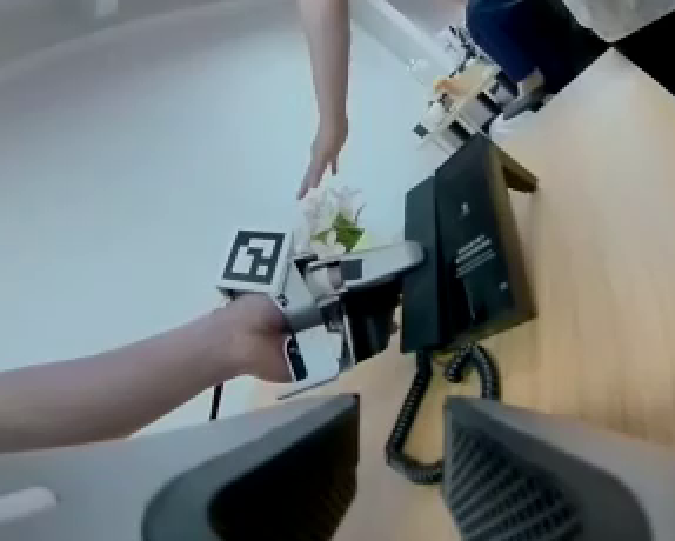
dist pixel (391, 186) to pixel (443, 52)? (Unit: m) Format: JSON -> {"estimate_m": 2.31}
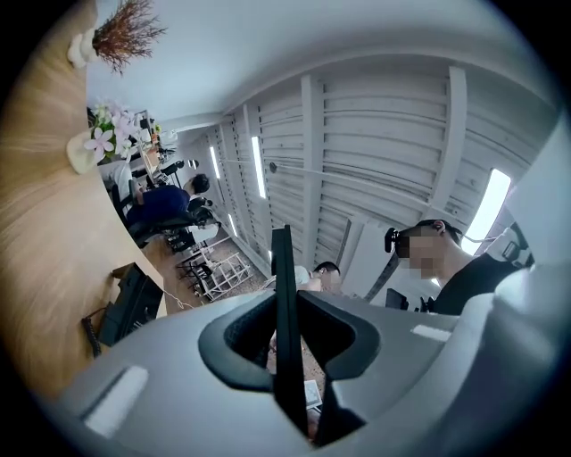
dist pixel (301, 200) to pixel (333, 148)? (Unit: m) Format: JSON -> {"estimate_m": 1.26}
